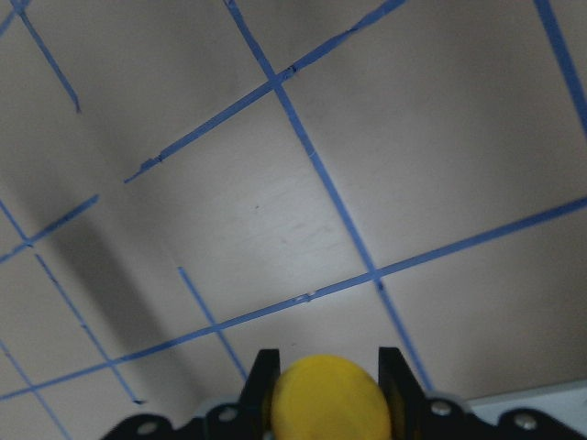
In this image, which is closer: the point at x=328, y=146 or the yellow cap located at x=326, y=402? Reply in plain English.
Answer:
The yellow cap located at x=326, y=402, by the look of it.
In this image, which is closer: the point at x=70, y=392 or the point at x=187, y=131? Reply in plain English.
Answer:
The point at x=187, y=131, by the look of it.
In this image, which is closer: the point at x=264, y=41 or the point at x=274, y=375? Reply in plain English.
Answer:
The point at x=274, y=375, by the look of it.
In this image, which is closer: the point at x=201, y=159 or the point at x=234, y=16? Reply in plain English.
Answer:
The point at x=234, y=16, by the look of it.
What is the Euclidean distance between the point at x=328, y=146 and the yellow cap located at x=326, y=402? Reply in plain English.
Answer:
Straight line: 34.8 cm.
